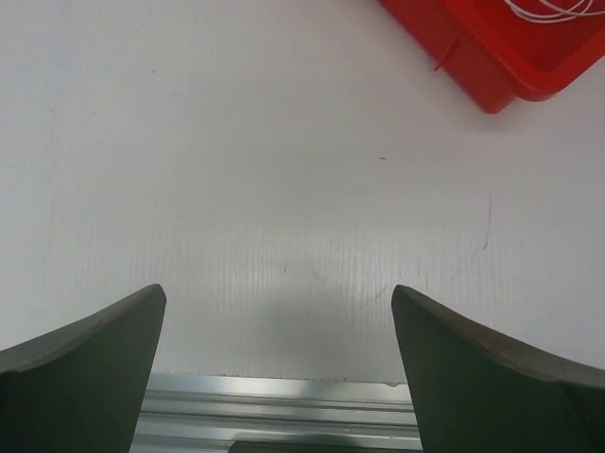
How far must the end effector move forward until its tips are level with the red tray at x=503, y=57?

approx. 17.5 centimeters

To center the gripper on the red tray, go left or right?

right

